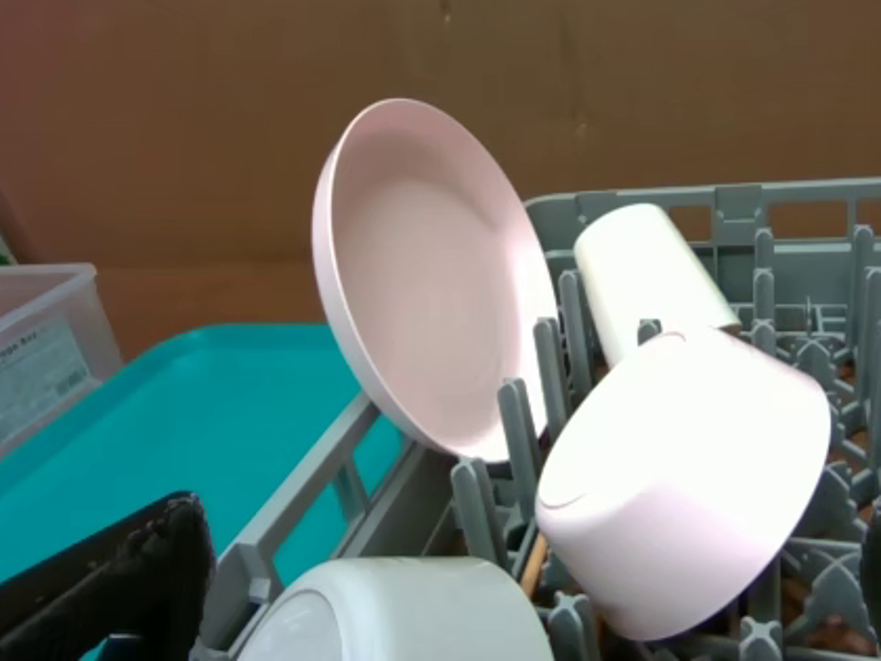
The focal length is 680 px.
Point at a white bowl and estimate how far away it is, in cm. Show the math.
Position in the image: (691, 450)
Opposite edges: (581, 585), (783, 365)
Span in the image = √((783 − 581)² + (585 − 365)²) = 299 px
Physical span ≈ 10.0 cm
Distance = focal length × physical span ÷ span in the image = 680 × 10.0 ÷ 299 = 22.7 cm
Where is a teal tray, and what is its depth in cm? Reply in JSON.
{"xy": [215, 410], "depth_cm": 49.0}
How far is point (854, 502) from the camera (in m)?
0.30
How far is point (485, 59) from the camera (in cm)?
58.2
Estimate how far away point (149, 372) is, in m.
0.54
